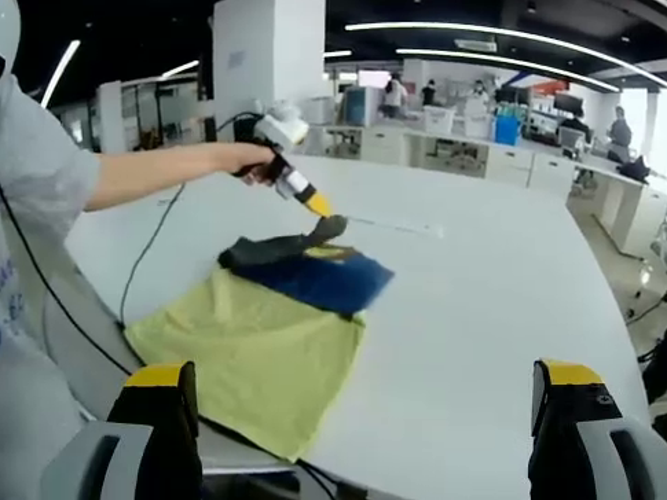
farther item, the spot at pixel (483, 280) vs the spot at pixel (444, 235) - the spot at pixel (444, 235)
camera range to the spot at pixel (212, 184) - 43.3 in
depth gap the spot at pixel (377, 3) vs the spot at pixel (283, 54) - 23.5 in
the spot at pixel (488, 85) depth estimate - 187.9 in
